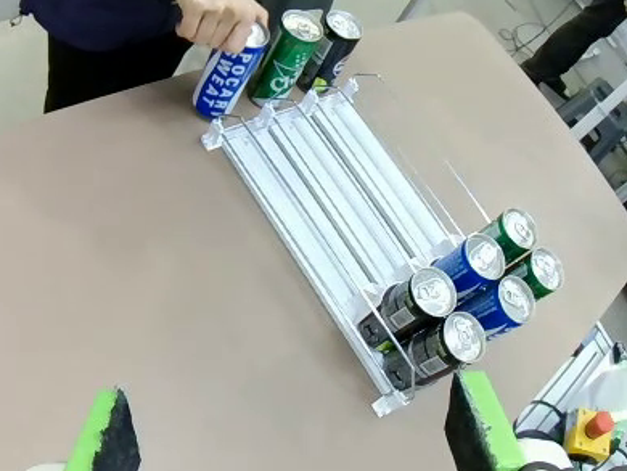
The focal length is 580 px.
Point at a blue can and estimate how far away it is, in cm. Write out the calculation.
Pixel: (227, 71)
Opposite edges: (211, 58), (247, 79)
Span in pixels = sqrt((247 - 211)^2 + (79 - 58)^2) = 42 px
Real span: about 4.7 cm
Distance from the camera = focal length * real span / span in pixels = 580 * 4.7 / 42 = 64.9 cm
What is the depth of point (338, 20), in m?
0.705
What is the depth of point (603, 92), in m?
1.978
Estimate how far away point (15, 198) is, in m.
0.575
